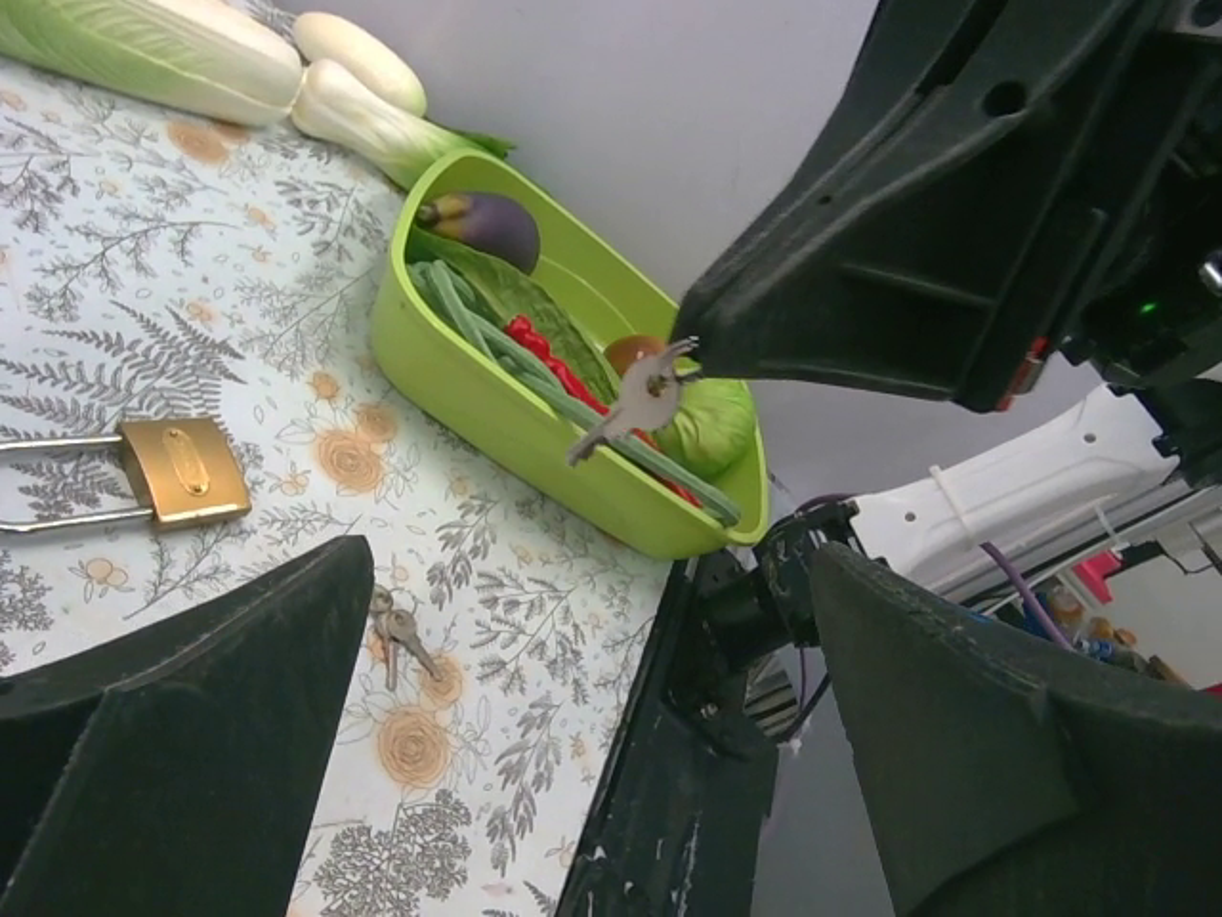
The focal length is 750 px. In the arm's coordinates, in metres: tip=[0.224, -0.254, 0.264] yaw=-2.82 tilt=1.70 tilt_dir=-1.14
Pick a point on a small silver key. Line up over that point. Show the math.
Small silver key: pixel (652, 386)
Spot straight below the gripper: (165, 903)
Offset right in the image ≈ -0.007 m (measured in the arm's xy plane; from this camera angle, the point appears right of the landing spot)
Offset up in the image ≈ 0.020 m
Image right, in the arm's axes = (cos(yaw), sin(yaw)) = (cos(-2.82), sin(-2.82)) = (-0.949, -0.316)
Image up, in the arm's axes = (-sin(yaw), cos(yaw)) = (0.316, -0.949)
Move = offset right × image right + offset up × image up = -0.007 × (-0.949, -0.316) + 0.020 × (0.316, -0.949) = (0.013, -0.017) m
New position = tip + move = (0.224, -0.254) + (0.013, -0.017) = (0.237, -0.271) m
Distance to move = √(0.013² + (-0.017)²) = 0.021 m
Lined up before the move (within 0.02 m)? 0.021 ≥ 0.02, so no
